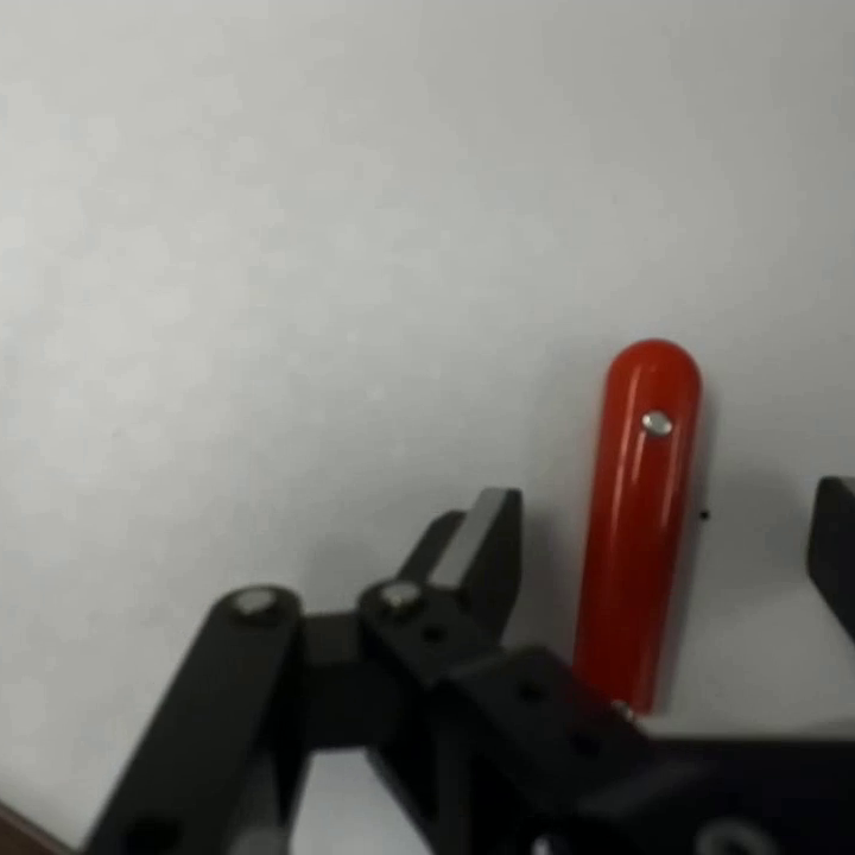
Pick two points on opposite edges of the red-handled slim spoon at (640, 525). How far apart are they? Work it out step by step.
True size ≈ 1.6 cm
Edges: (590, 519), (681, 530)
Apparent size = √((681 - 590)² + (530 - 519)²) = 92 px
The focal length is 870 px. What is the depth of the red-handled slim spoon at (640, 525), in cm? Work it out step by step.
Distance from the camera = focal length · true size / apparent size = 870 · 1.6 / 92 = 15.1 cm
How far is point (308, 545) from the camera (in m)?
0.16
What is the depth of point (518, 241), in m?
0.17
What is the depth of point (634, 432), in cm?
15.5
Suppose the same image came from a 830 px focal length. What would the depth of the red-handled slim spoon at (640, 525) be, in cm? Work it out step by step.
Distance from the camera = focal length · true size / apparent size = 830 · 1.6 / 92 = 14.4 cm
